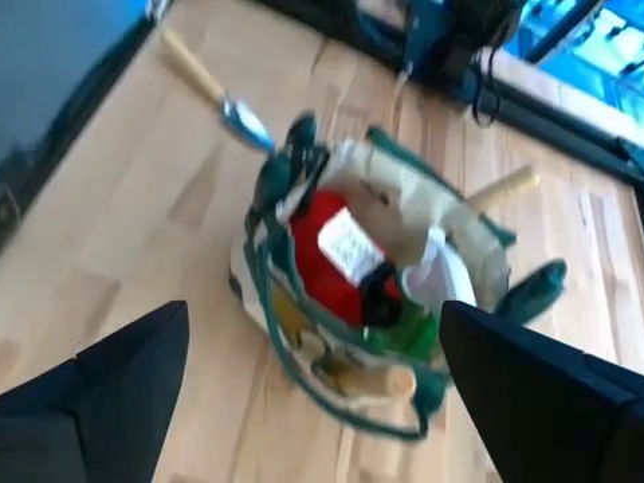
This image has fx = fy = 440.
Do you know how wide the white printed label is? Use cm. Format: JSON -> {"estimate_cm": 2.7}
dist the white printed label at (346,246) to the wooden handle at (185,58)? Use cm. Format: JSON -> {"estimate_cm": 32.7}
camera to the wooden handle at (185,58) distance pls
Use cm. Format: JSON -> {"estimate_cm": 46.9}
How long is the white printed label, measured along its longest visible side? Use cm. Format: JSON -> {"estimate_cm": 3.8}
